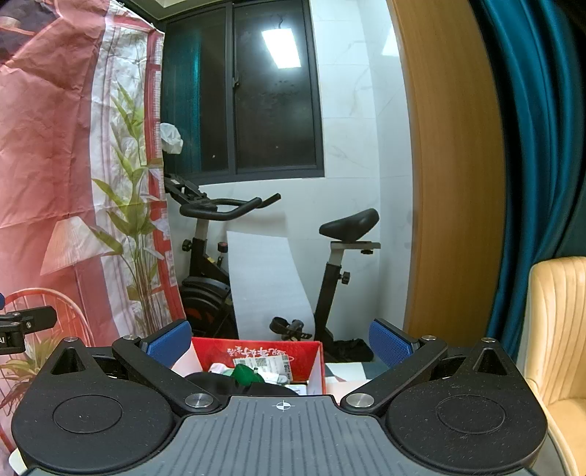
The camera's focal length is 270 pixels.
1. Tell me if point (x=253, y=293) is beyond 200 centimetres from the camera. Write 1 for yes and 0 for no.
0
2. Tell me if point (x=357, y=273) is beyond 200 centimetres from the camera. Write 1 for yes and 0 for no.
0
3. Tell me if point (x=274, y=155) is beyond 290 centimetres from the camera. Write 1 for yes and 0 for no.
0
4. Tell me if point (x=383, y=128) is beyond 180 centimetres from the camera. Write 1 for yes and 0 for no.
0
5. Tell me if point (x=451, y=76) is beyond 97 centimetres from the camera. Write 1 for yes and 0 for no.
0
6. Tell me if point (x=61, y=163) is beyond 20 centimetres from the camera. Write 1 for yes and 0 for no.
1
